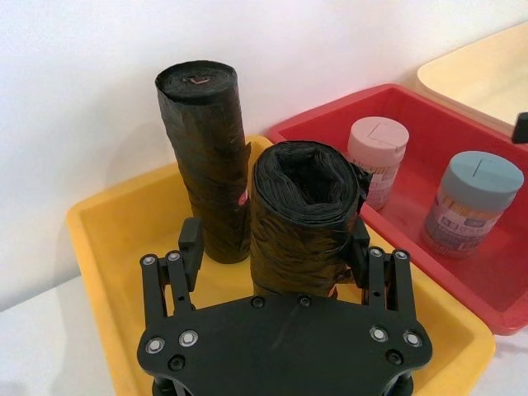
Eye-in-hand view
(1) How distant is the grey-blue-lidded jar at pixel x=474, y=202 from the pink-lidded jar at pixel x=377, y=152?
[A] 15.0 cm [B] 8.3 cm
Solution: B
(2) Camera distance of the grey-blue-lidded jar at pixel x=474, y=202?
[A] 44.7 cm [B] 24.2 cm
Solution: B
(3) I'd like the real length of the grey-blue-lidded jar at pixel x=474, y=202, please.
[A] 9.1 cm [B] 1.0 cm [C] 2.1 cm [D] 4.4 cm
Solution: A
